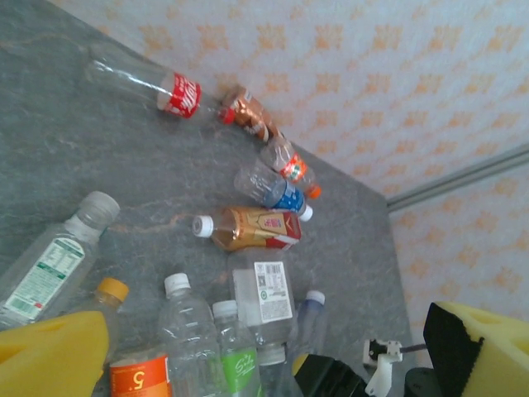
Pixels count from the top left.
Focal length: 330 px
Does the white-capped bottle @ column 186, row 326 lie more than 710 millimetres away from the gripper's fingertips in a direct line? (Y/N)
N

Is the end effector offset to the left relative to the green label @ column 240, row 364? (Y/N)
N

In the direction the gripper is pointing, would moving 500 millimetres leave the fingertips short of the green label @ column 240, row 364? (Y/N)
N

